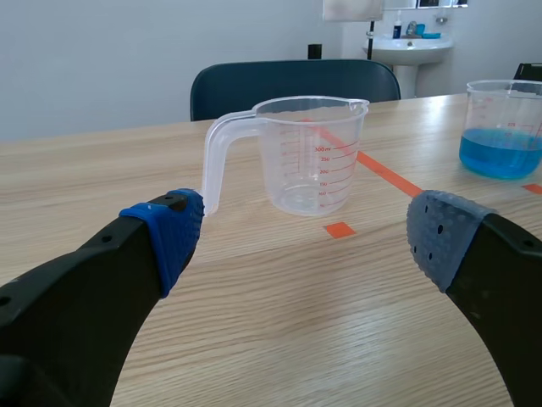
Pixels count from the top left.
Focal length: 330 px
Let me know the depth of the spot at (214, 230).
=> 28.1 cm
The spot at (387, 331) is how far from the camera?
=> 18.5 cm
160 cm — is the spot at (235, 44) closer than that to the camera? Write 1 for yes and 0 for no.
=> 1
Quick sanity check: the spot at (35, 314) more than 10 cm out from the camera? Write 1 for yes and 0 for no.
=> 0
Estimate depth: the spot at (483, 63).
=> 245.6 cm
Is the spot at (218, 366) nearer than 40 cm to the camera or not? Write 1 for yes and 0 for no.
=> 1
